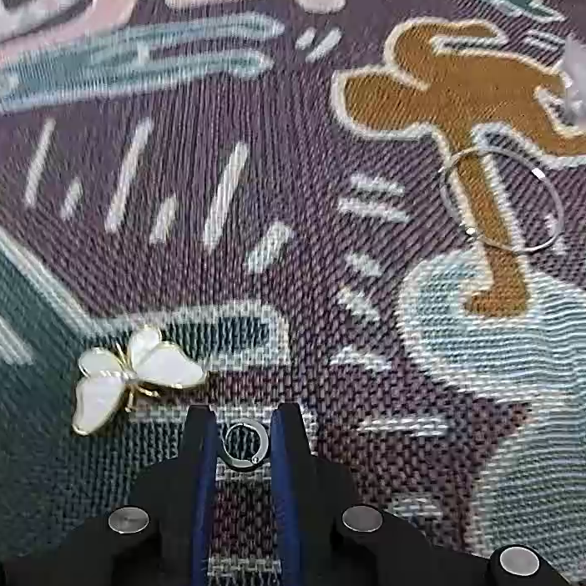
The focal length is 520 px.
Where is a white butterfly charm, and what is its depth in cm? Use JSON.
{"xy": [154, 362], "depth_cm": 14.9}
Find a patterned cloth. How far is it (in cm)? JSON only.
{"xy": [200, 124], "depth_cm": 21.1}
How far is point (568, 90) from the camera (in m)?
0.176
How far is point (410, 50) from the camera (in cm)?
23.0
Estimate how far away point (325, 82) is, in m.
0.218
